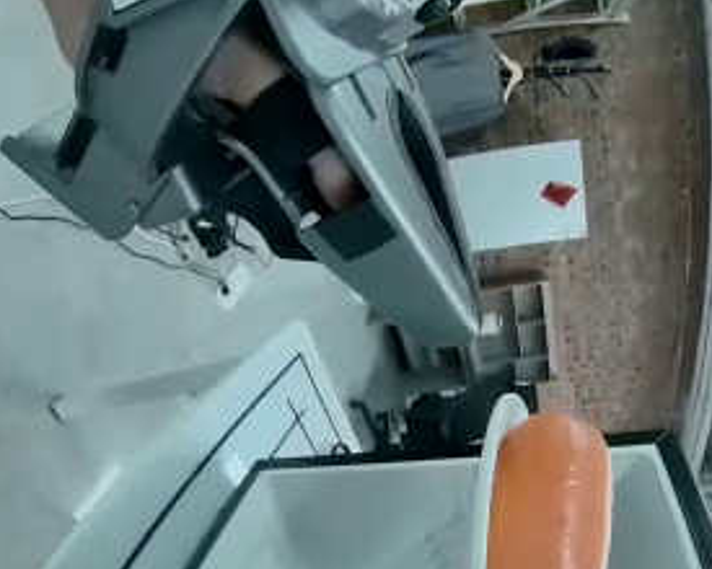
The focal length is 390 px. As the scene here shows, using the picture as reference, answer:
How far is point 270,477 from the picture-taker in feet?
1.340

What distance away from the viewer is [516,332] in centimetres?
278.3

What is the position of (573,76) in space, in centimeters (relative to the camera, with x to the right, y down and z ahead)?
(106.3, -120.6, 193.8)

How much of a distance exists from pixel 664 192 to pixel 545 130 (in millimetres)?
898

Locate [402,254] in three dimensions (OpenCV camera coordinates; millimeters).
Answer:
(14, -9, 123)

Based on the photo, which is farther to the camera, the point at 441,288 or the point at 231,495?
the point at 231,495

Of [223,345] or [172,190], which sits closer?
[172,190]

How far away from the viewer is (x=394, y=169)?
120 mm

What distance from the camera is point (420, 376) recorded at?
3142mm

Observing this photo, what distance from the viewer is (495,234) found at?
2.136m

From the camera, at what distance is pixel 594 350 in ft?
8.691

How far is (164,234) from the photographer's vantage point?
1.430m

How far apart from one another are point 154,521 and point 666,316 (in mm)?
3216

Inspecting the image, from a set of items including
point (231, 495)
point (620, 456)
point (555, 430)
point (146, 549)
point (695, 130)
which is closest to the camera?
point (555, 430)

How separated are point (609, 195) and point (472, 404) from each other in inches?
66.77

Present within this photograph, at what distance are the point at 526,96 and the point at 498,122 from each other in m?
0.243

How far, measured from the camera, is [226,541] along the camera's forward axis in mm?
336

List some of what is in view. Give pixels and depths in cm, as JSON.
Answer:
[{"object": "food", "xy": [552, 521], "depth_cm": 9.4}]
